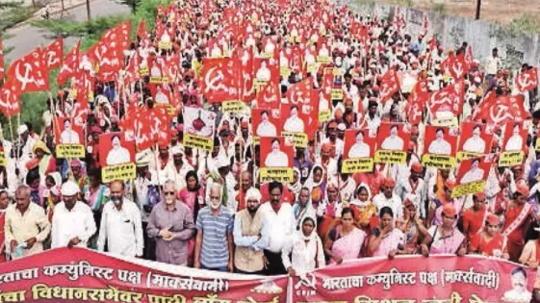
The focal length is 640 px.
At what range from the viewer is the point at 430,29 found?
83.6 feet

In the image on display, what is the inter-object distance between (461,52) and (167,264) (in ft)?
37.4

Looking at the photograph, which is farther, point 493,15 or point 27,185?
point 493,15

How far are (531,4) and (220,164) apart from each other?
172 feet

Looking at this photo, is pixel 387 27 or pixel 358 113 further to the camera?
pixel 387 27

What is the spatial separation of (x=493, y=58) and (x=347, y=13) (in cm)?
1370

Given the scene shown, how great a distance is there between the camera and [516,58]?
61.0 feet

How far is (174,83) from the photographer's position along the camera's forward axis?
12287 millimetres

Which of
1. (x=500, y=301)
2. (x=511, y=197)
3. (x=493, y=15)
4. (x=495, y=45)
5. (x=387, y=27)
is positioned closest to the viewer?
(x=500, y=301)

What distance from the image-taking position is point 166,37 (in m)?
15.2

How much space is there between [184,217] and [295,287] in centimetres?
126

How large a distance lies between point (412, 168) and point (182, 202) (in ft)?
9.00

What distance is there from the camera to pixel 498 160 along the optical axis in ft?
26.0

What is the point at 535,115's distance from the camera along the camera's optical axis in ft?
31.7

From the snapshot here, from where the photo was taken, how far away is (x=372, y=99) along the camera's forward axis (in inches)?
421

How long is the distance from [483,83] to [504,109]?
24.8ft

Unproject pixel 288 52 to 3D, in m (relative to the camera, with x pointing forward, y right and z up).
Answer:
(13.97, 0.40, 2.16)

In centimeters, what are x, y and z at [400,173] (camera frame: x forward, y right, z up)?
(802, 163, -27)

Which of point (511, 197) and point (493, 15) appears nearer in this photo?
point (511, 197)

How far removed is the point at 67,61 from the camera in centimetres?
1094

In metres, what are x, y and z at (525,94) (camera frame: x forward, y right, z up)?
(12.46, 4.93, 1.10)

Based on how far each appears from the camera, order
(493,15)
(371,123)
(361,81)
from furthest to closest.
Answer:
(493,15) > (361,81) > (371,123)

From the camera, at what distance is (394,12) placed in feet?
94.9
